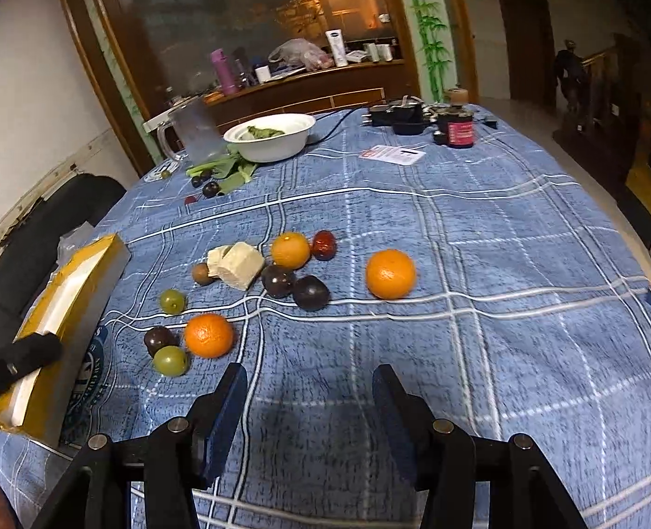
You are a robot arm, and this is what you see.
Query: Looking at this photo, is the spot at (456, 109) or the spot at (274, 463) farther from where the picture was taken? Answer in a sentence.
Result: Of the pair the spot at (456, 109) and the spot at (274, 463), the one farther out is the spot at (456, 109).
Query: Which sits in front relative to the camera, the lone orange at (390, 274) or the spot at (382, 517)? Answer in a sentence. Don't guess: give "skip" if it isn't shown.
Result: Comparing how far the lone orange at (390, 274) and the spot at (382, 517) are from the camera, the nearer is the spot at (382, 517).
